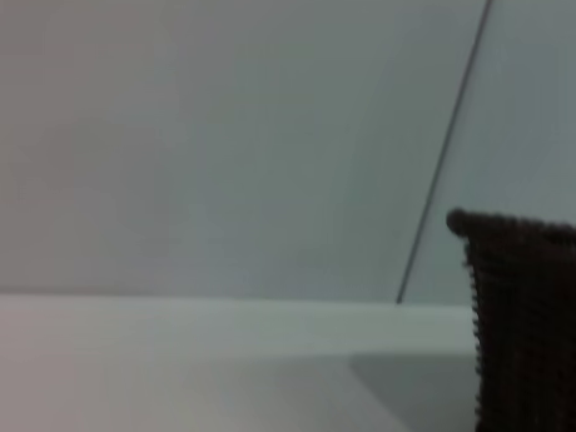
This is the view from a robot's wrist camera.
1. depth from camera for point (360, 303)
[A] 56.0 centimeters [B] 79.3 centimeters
A
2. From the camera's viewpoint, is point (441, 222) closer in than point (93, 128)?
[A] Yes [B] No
B
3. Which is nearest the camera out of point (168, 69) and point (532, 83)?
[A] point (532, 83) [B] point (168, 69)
B
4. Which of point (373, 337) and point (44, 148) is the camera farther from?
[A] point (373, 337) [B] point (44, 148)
A
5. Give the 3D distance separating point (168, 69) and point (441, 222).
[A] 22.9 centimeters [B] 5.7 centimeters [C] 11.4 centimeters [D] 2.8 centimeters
A
